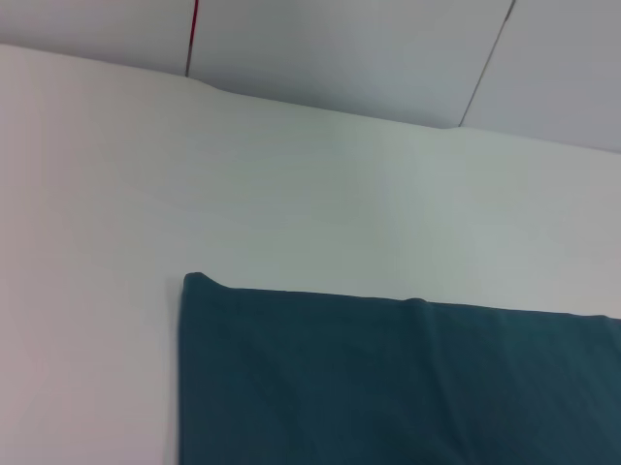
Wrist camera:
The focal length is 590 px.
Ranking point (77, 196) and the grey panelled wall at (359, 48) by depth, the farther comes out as the grey panelled wall at (359, 48).
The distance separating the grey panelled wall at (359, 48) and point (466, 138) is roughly 195 mm.
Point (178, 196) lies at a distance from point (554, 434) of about 347 mm.
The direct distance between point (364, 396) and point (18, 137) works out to 381 mm.
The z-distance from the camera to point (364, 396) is 384 mm.
